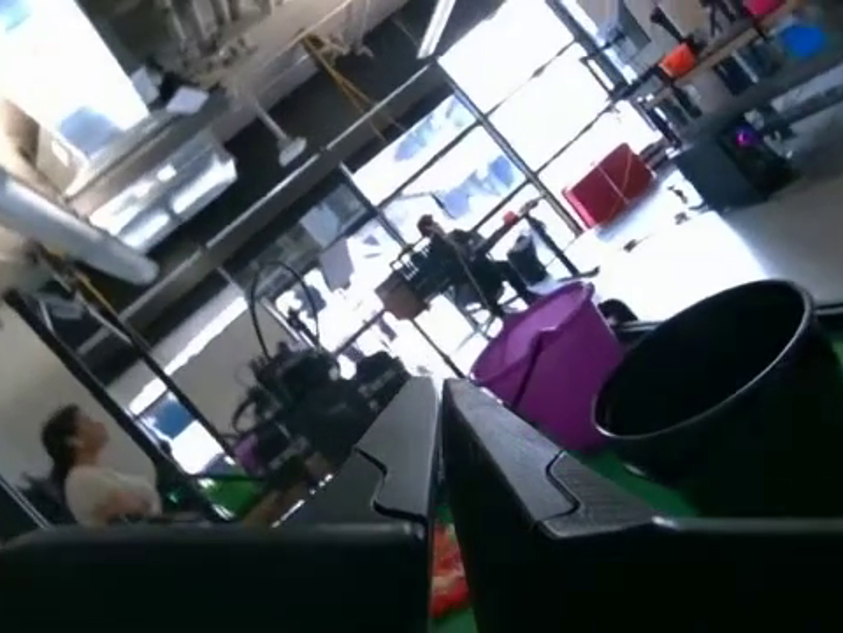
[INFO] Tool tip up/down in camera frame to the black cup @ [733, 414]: Down
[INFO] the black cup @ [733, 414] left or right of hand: Right
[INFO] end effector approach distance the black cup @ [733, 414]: 155 millimeters
